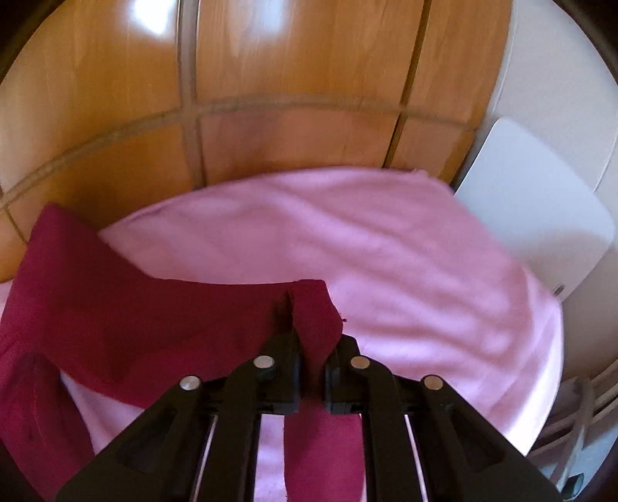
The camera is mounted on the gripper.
- Which has the larger depth value, the surface at (370, 144) or the surface at (479, 258)? Reply in plain English.
- That's the surface at (370, 144).
- What is the distance between the camera and the surface at (353, 238)? Reply in plain English.
- Its depth is about 25.2 cm.
- what depth is the surface at (268, 188) at
Reply in plain English.
- The camera is 29.1 cm from the surface at (268, 188).
- How far from the camera would you say the surface at (324, 359) is? Reply in plain English.
- 8.4 cm or so.
- Give me the depth of the surface at (215, 69). Reply in plain English.
- Somewhere near 22.0 cm.
- Work out how far the surface at (351, 83) is from the camera's viewpoint. Reply in plain English.
- It's 31.0 cm away.
- Can you estimate how far the surface at (353, 238) is from the surface at (324, 359)? Reply in plain English.
- ~18.3 cm
- How far is the surface at (351, 83) to the surface at (215, 69)? Reply in plain English.
- I get 21.7 cm.
